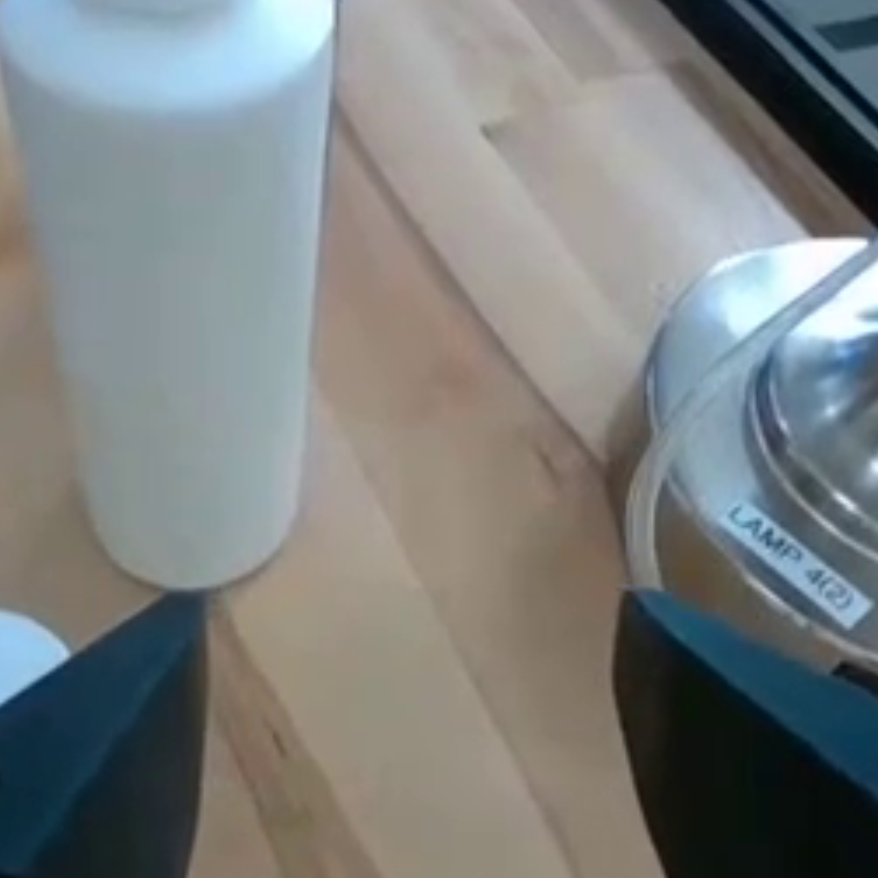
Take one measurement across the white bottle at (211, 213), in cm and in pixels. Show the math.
Actual size ≈ 4.6 cm
Opposite edges: (29, 213), (323, 213)
Size in the image = 323 − 29 = 294 px
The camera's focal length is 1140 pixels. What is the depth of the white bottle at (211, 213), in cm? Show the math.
Distance from the camera = focal length × actual size / size in the image = 1140 × 4.6 / 294 = 17.8 cm
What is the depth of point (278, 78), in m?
0.157
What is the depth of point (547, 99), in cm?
37.3
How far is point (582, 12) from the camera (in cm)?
40.4
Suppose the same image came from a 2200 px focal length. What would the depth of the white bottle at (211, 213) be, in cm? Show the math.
Distance from the camera = focal length × actual size / size in the image = 2200 × 4.6 / 294 = 34.4 cm
